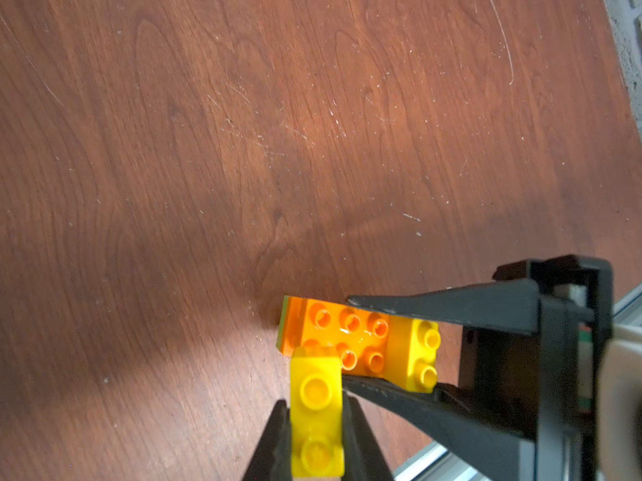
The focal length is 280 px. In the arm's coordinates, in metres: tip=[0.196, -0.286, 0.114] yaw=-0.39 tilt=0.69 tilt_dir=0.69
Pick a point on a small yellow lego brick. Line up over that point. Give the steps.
Small yellow lego brick: pixel (316, 373)
Spot straight below the gripper: (317, 406)
Error right in the picture ~ -0.006 m
Error up in the picture ~ 0.016 m
Picture right, in the arm's axes = (cos(yaw), sin(yaw)) = (cos(-0.39), sin(-0.39)) = (0.925, -0.380)
Picture up, in the arm's axes = (-sin(yaw), cos(yaw)) = (0.380, 0.925)
Move = error right * picture right + error up * picture up = -0.006 * (0.925, -0.380) + 0.016 * (0.380, 0.925) = (0.001, 0.017) m
Goal = tip + move = (0.196, -0.286) + (0.001, 0.017) = (0.197, -0.269) m
Length of the move = sqrt(0.001**2 + 0.017**2) = 0.017 m
Lined up before moving (within 0.02 m)? 0.017 < 0.02, so yes
